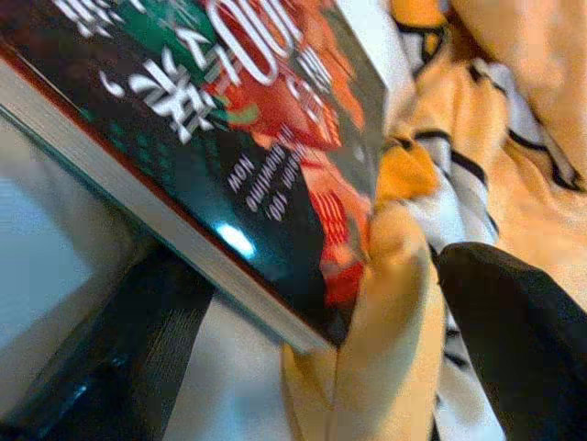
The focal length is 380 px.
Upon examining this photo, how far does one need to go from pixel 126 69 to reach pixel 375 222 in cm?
8.3

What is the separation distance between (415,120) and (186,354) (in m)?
0.194

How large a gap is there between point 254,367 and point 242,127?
0.059 m

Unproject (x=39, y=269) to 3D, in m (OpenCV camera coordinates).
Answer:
(-0.047, 0.009, 0.068)

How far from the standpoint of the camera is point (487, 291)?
0.263 feet

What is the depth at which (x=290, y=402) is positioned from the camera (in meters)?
0.102

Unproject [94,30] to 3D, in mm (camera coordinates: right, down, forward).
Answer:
(-35, -33, 64)

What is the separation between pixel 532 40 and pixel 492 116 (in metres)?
0.066

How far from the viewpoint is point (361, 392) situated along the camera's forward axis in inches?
3.75

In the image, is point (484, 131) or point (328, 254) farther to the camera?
point (484, 131)

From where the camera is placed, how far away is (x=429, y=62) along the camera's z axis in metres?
0.260

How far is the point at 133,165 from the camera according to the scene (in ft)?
0.207

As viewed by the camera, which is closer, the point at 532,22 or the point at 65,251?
the point at 65,251

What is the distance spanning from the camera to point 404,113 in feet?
0.755

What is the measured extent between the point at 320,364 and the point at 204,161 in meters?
0.062

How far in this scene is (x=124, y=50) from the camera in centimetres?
6.7

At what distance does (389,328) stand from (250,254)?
0.044 m

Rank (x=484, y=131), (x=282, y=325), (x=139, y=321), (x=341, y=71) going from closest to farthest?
(x=139, y=321)
(x=282, y=325)
(x=341, y=71)
(x=484, y=131)

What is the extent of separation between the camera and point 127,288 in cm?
7.0

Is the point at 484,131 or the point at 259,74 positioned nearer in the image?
the point at 259,74

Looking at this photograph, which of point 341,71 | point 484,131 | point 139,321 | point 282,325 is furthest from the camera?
point 484,131

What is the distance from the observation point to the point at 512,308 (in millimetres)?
72

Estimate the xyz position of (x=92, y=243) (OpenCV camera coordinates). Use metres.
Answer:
(-0.040, 0.004, 0.073)
